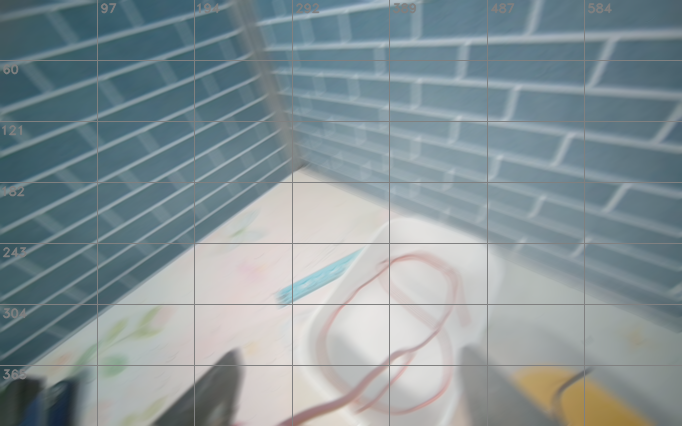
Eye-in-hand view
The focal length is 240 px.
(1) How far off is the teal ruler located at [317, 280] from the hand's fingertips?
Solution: 31.1 cm
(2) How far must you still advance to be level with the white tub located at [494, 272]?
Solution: 16.8 cm
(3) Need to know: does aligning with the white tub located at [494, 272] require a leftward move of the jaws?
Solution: Nope
